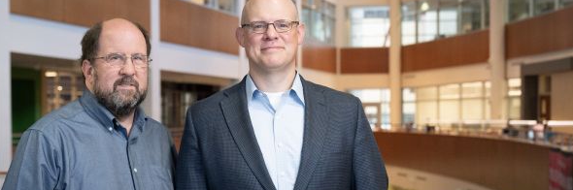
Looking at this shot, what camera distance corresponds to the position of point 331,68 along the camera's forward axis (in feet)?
116

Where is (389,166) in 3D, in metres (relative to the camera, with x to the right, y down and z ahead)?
(3.79, 2.62, 26.74)

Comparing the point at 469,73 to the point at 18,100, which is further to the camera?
the point at 469,73

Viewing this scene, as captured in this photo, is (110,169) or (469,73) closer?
(110,169)

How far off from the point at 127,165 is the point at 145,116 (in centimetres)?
33

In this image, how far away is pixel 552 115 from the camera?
2320 cm

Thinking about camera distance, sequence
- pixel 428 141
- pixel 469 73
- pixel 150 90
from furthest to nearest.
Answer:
1. pixel 469 73
2. pixel 428 141
3. pixel 150 90

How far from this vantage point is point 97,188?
2.94 metres

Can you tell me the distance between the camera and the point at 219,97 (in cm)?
303

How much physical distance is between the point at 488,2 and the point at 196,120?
26201 millimetres

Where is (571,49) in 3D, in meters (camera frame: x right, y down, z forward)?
(8.17, -1.29, 21.01)

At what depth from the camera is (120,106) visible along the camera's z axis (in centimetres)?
306

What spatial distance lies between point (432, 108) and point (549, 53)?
10203mm

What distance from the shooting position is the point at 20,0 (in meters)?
14.1

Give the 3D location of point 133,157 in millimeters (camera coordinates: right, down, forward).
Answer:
(-646, 265, 3064)

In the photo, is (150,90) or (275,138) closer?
(275,138)

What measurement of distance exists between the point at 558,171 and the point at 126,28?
1218 centimetres

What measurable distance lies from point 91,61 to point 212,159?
71 centimetres

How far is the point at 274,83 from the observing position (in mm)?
2955

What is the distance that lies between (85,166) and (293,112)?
2.85ft

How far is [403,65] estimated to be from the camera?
34.6 m

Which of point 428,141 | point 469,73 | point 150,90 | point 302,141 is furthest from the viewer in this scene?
point 469,73

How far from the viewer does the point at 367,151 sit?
298cm
